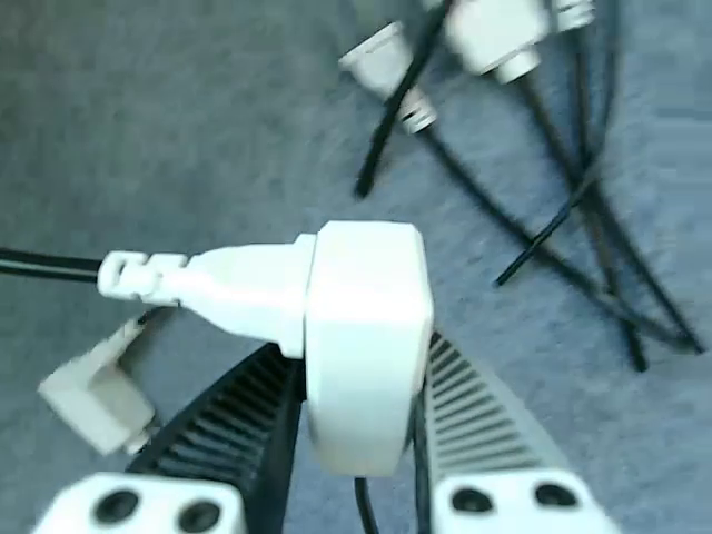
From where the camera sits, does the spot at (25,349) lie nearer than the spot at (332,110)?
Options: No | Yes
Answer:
No
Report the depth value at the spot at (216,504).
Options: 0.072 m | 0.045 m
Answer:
0.072 m
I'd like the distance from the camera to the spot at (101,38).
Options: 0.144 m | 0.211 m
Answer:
0.211 m
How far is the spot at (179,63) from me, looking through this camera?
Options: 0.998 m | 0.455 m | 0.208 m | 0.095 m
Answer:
0.208 m
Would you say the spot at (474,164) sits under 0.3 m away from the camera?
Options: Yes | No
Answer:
Yes
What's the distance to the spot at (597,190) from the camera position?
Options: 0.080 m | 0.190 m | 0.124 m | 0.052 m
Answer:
0.190 m
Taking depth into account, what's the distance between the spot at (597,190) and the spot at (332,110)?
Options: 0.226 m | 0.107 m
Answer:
0.107 m
